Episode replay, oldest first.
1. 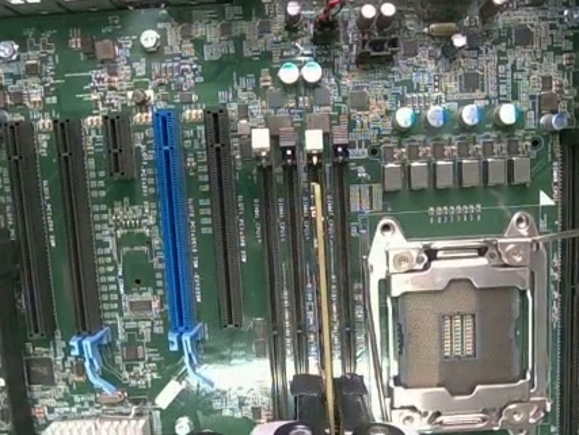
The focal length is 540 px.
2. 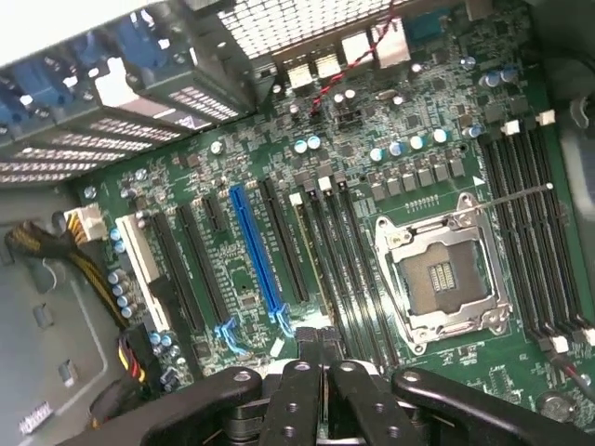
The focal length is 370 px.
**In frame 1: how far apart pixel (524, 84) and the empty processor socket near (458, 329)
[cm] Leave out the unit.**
10.7

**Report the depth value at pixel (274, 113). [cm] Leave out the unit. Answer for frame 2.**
24.8

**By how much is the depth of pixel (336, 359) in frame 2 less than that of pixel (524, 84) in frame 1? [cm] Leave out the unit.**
9.5

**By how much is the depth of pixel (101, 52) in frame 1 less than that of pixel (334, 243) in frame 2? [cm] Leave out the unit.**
3.4

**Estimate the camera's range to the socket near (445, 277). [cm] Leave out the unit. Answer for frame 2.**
25.3

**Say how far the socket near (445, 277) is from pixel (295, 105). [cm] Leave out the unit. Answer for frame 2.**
15.5

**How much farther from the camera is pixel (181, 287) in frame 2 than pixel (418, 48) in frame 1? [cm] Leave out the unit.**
4.4

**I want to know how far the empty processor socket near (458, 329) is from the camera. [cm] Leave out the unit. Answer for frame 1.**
22.7

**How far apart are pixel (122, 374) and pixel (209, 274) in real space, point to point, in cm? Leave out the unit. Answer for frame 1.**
6.1

